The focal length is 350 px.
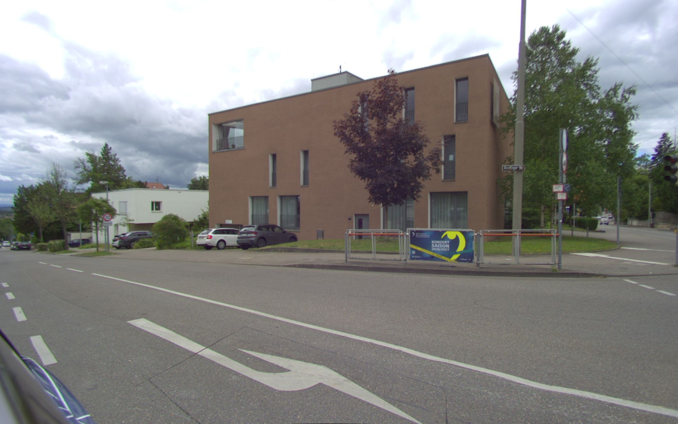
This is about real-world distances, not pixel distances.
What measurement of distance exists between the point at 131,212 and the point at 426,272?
49.6 m

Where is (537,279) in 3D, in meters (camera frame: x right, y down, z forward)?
(5.05, 1.65, 8.72)

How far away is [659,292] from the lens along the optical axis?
703 cm

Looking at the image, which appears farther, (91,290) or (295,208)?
(295,208)

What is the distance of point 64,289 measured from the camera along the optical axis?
9.25 m

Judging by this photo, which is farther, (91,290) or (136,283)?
(136,283)

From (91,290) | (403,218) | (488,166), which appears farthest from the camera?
(403,218)

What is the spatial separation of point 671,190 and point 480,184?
51464 millimetres

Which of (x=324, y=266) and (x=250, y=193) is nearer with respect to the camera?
(x=324, y=266)

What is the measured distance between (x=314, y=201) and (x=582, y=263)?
1734 centimetres

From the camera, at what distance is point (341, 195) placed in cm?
2415

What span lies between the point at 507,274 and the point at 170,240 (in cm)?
2691

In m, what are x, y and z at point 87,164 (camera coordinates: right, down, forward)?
(-49.54, -9.11, 70.70)

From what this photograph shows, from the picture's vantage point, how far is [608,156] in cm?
1864

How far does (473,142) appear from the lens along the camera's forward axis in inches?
770

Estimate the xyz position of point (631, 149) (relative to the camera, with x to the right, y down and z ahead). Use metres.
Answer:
(16.01, -3.17, 18.93)

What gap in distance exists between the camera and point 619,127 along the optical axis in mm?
19012

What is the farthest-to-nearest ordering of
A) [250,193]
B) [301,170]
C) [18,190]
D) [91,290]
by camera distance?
[18,190] → [250,193] → [301,170] → [91,290]

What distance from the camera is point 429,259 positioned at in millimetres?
10379

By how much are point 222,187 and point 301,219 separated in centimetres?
897

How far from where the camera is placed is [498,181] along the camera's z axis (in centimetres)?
2261

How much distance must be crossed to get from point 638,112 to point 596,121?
1887mm

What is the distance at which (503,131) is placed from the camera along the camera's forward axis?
21.6 metres
